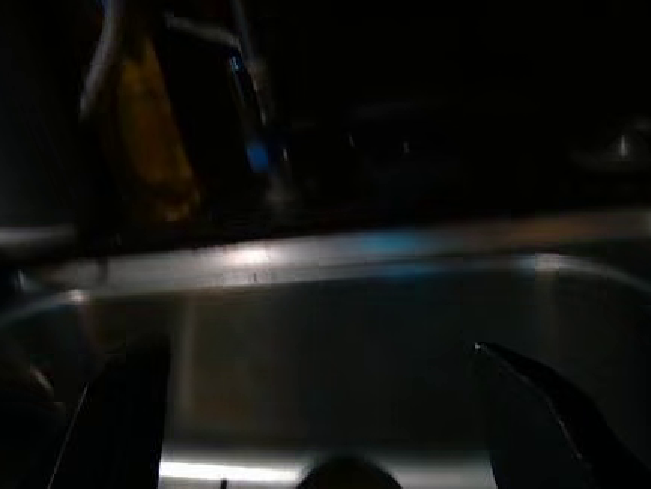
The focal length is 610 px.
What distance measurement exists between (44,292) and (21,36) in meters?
0.204

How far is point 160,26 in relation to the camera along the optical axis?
0.448m

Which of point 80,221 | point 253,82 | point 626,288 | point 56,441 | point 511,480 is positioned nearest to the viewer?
point 56,441

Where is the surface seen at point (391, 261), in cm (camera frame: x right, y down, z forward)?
(4.4, 1.2, 41.6)

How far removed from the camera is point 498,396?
0.330 feet

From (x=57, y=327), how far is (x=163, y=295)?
102 millimetres

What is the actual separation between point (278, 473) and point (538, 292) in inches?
9.67

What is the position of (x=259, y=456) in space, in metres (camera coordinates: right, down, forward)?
(-0.054, 0.173, 0.486)

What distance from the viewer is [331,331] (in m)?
0.435

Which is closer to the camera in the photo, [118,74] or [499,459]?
[499,459]

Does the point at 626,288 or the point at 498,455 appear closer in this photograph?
the point at 498,455

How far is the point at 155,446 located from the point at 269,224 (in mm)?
366

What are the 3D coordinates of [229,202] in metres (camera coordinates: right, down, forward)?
(-0.080, -0.035, 0.502)

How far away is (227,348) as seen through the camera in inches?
18.12

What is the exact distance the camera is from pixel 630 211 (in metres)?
0.383

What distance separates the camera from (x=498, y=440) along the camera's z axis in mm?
101

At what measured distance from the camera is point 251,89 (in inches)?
16.06

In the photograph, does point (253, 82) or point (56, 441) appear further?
point (253, 82)

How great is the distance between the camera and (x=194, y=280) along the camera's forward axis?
45.5 cm

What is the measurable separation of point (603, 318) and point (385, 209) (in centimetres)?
15.4

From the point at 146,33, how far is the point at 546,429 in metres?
0.434

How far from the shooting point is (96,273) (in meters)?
0.486

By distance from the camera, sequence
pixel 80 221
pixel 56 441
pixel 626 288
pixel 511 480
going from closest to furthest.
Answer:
pixel 56 441 < pixel 511 480 < pixel 626 288 < pixel 80 221
